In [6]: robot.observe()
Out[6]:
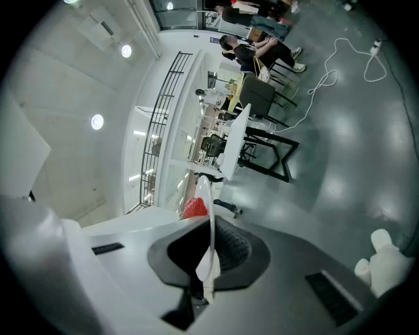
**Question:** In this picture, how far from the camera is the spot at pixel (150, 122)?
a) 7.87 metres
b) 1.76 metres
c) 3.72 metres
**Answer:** c

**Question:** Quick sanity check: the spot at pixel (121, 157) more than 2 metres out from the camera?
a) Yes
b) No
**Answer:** a

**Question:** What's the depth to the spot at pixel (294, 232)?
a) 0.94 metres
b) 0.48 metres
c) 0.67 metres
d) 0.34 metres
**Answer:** c

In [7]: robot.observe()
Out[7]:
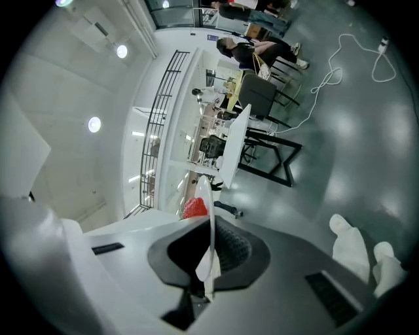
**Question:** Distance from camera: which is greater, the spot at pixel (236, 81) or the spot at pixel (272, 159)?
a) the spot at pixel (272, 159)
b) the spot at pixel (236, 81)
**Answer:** b

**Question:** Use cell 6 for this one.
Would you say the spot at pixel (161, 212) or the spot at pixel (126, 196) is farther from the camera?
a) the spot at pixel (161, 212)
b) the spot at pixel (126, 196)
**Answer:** b

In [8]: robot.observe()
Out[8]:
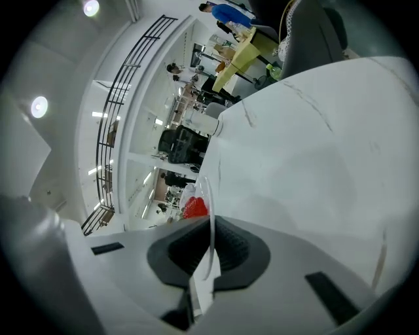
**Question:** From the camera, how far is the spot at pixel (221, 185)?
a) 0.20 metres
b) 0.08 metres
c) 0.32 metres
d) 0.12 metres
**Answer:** c

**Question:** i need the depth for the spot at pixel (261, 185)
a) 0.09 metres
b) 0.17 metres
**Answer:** b

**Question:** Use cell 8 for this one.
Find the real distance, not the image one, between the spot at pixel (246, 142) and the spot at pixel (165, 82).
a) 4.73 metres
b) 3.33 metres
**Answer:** a

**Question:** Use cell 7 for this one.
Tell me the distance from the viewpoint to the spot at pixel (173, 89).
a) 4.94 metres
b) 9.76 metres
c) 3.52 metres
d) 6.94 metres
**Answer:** c

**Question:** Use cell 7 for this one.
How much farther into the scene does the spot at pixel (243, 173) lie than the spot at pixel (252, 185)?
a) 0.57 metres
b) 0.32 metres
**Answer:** a

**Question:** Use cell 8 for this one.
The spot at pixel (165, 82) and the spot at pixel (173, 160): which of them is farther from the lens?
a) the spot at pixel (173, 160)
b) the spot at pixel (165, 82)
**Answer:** b

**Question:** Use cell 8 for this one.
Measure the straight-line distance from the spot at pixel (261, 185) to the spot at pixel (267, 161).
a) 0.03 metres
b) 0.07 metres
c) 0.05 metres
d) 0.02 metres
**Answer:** c

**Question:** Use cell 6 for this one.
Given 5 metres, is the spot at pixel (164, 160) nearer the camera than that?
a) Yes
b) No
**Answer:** a

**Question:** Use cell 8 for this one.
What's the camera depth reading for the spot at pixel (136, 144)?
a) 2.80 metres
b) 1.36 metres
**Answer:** a

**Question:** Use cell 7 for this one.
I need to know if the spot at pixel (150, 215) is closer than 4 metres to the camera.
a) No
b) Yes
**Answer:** b

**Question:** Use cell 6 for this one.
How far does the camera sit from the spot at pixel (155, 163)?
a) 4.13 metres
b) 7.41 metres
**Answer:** a

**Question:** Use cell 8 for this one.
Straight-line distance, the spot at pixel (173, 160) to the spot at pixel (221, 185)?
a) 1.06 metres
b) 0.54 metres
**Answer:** a

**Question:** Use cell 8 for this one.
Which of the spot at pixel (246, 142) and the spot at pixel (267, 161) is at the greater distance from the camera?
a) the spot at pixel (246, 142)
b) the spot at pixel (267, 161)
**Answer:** a

